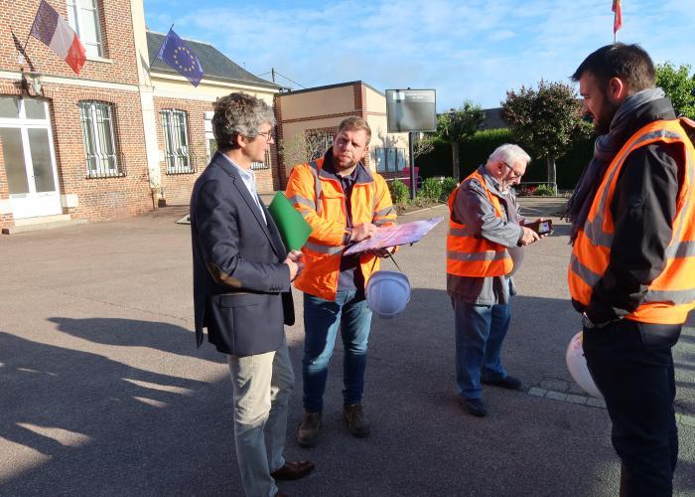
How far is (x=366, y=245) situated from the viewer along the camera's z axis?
2975 millimetres

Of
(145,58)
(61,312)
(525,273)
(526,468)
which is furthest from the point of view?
(145,58)

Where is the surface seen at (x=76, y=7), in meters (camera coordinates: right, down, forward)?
(-8.17, -7.27, 15.47)

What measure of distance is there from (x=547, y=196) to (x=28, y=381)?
67.8 feet

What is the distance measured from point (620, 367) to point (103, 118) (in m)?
17.4

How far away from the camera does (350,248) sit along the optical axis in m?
3.03

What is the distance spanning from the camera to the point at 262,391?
8.05 feet

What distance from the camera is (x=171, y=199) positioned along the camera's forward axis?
18797mm

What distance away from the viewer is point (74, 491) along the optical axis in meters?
2.86

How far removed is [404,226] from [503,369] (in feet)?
5.67

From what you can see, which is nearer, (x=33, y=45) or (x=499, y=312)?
(x=499, y=312)

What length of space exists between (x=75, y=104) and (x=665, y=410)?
16.9 m

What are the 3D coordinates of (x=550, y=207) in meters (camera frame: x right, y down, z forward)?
(6.72, -1.36, 16.94)

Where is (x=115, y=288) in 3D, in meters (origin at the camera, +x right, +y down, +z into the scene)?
(-3.42, 0.59, 7.55)

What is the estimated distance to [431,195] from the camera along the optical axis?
740 inches

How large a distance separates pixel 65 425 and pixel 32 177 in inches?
532

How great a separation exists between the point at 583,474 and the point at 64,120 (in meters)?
16.3

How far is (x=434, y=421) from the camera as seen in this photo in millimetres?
3488

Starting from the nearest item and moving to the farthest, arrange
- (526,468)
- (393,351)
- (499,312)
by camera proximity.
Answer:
(526,468)
(499,312)
(393,351)

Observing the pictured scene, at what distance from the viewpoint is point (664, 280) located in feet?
6.58

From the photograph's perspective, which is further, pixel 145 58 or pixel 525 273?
pixel 145 58

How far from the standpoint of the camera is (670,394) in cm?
215
